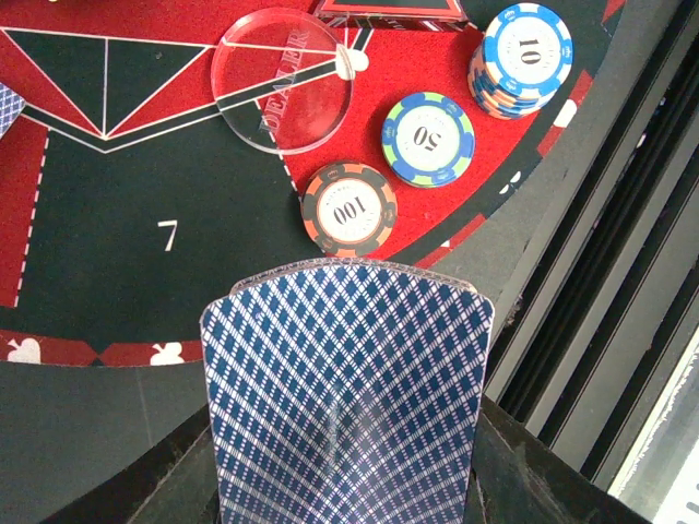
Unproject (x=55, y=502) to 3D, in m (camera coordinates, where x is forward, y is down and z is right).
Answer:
(0.190, 0.107, -0.133)

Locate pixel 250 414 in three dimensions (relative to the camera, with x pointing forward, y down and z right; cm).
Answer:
(7.8, 2.7, -1.8)

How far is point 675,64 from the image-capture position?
21.1cm

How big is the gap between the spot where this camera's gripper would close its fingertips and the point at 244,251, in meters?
0.114

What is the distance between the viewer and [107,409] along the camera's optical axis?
0.190m

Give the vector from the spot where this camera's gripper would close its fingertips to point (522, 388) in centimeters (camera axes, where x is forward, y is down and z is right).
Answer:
(12.1, 2.9, 8.7)

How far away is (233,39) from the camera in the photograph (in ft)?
0.600

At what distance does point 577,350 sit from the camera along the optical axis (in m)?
0.214

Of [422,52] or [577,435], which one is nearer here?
[422,52]

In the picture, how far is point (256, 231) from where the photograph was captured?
0.191 m

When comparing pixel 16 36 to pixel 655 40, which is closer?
pixel 16 36

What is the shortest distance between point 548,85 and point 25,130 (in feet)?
0.733

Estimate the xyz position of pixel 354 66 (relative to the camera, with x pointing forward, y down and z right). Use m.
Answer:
(0.192, -0.090, 0.002)

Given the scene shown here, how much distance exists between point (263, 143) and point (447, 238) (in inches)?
3.69

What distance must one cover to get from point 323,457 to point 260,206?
129 mm

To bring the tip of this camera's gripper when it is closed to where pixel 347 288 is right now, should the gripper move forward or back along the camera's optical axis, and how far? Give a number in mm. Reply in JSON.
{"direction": "back", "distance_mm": 19}

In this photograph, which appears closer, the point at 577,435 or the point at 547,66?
the point at 547,66

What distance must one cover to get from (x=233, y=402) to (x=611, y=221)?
8.30 inches

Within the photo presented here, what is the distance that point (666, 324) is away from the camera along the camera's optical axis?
219mm

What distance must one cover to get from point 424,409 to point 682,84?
9.20 inches

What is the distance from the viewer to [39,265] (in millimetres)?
182

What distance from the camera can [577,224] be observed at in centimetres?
21.1

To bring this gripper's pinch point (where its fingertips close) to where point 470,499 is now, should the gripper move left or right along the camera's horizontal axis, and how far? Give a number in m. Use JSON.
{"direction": "right", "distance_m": 0.022}

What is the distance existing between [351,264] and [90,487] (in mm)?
193

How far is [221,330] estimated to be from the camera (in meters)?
0.073
